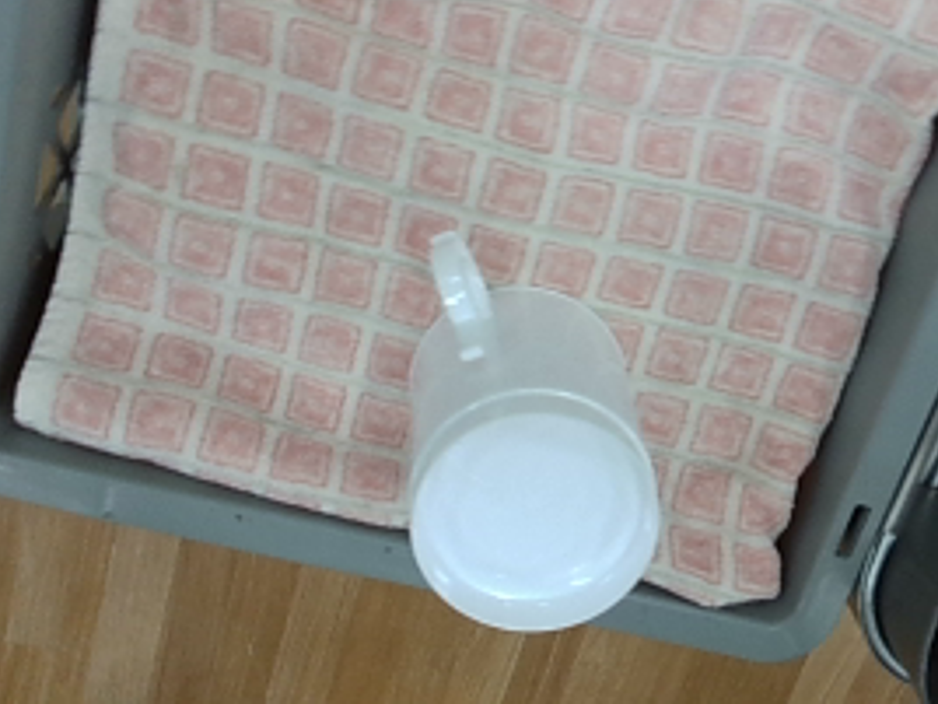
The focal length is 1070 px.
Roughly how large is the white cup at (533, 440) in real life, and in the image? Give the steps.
Real size ~ 10.4 cm
Endpoints: (533, 288), (533, 628)
Apparent size = 628 - 288 = 340 px
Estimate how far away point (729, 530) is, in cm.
36.0
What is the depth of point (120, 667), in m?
0.495
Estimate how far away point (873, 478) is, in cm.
34.7
